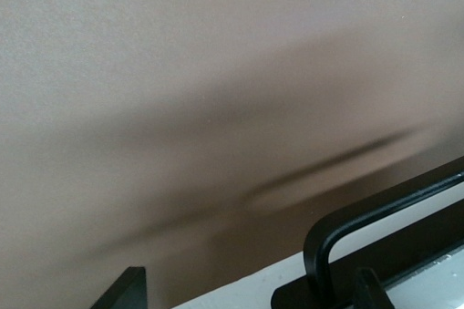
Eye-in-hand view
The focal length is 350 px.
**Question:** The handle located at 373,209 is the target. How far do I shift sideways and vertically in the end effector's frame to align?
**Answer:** 5.9 cm right, 2.9 cm up

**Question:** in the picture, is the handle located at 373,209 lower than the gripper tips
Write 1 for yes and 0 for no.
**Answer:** 0

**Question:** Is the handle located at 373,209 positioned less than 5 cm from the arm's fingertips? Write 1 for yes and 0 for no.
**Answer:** 0

